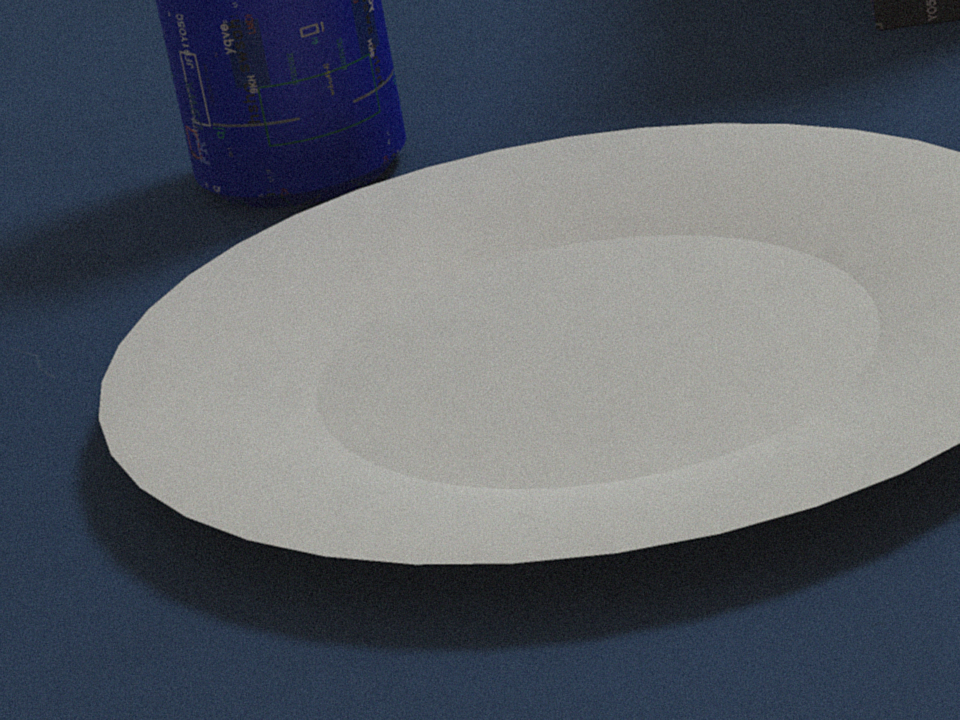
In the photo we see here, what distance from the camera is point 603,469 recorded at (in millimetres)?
556

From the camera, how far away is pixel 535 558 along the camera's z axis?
505 mm

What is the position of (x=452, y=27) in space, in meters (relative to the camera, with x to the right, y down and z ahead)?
(-0.009, -0.108, 0.857)

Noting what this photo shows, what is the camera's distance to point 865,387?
56.6cm

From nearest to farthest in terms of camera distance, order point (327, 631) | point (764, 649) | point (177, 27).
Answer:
point (764, 649)
point (327, 631)
point (177, 27)

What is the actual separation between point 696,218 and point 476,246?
5.6 centimetres

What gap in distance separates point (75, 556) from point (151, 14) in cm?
39.3

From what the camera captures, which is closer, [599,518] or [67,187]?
[599,518]

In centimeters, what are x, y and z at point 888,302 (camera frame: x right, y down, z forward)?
(9.3, -1.3, 60.5)

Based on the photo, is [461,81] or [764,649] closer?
[764,649]

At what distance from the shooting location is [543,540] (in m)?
0.513

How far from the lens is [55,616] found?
544 mm

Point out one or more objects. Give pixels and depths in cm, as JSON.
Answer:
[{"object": "plate", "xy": [560, 348], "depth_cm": 61.3}]

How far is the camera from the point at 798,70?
0.768 m

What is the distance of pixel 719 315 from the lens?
24.23 inches

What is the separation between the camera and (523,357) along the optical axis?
2.007 ft

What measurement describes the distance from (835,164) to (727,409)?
0.117 m

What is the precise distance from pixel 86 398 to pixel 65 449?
1.05 inches
